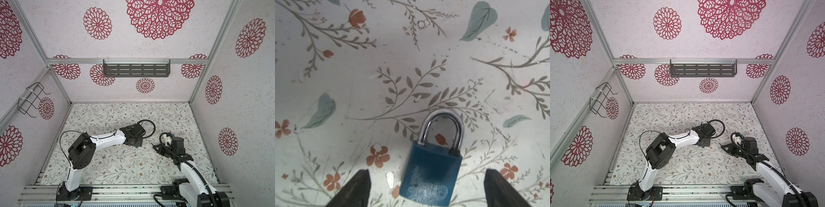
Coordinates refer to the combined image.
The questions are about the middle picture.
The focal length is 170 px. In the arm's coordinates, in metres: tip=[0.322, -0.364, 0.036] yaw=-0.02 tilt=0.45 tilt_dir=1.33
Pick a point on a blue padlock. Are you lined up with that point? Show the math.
Blue padlock: at (429, 181)
Spot straight below the gripper: (423, 163)
Error right in the picture ≈ 0.004 m
Error up in the picture ≈ -0.013 m
Picture right, in the arm's axes = (cos(yaw), sin(yaw)) = (cos(-0.02), sin(-0.02)) = (1.000, -0.020)
Picture up, in the arm's axes = (-sin(yaw), cos(yaw)) = (0.020, 1.000)
Move = error right · picture right + error up · picture up = 0.004 · (1.000, -0.020) + (-0.013) · (0.020, 1.000) = (0.004, -0.013) m
New position = tip + move = (0.322, -0.364) + (0.004, -0.013) = (0.326, -0.377) m
Distance to move = √(0.004² + (-0.013)²) = 0.014 m
Lined up (within 0.02 m)? 0.014 < 0.02, so yes
